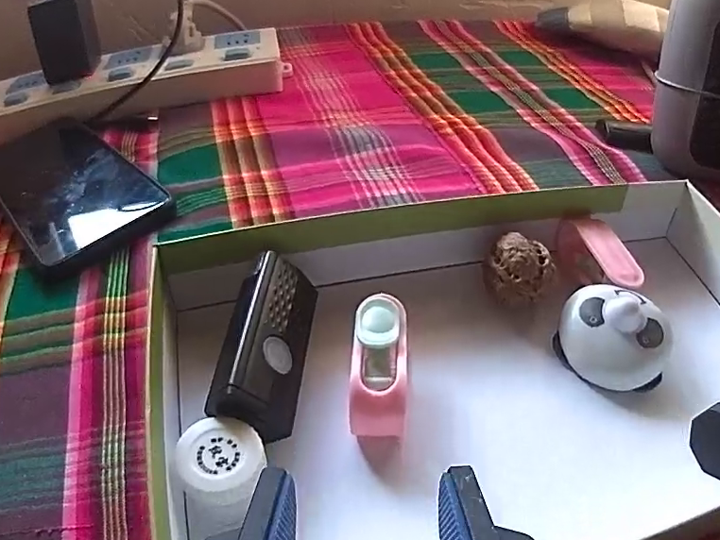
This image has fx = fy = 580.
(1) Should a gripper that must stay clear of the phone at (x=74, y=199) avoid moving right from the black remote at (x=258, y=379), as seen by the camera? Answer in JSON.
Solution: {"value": "no"}
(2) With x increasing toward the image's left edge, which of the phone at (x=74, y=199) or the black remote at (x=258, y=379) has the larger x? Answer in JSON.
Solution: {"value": "the phone"}
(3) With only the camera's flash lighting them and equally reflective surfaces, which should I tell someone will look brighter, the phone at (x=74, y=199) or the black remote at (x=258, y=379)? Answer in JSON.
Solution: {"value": "the black remote"}
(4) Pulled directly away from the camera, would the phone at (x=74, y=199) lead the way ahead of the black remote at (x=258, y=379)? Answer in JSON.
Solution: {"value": "yes"}
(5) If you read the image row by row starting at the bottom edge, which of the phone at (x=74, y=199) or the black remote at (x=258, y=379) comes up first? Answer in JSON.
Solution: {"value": "the black remote"}
